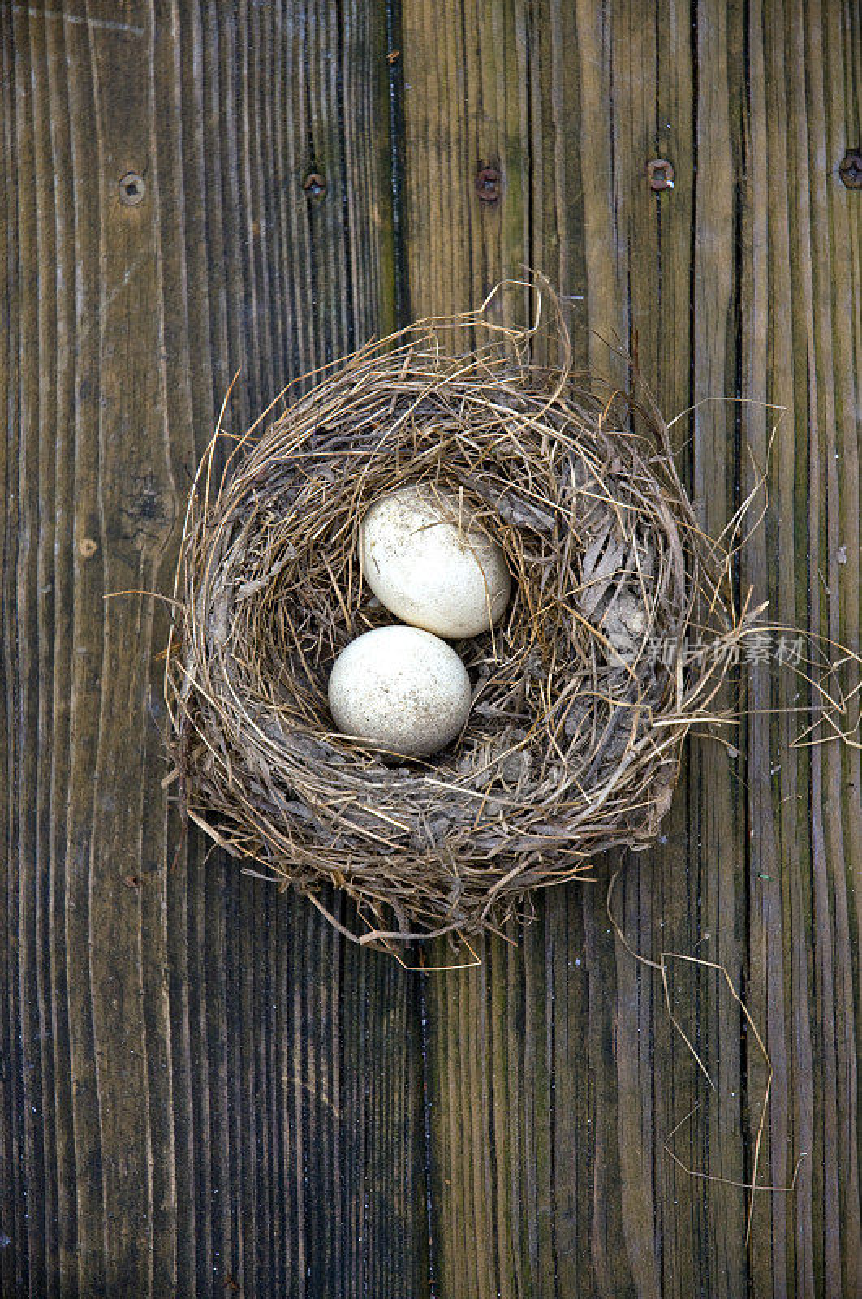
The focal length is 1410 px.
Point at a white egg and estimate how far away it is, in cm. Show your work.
Location: (434, 562)
Opposite edges: (374, 504), (494, 622)
Apparent size = √((494 - 374)² + (622 - 504)²) = 168 px
Real size ≈ 5.7 cm
Distance from the camera = focal length · real size / apparent size = 1410 · 5.7 / 168 = 47.8 cm
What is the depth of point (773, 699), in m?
0.492
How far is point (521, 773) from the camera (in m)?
0.459
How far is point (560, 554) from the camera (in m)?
0.461
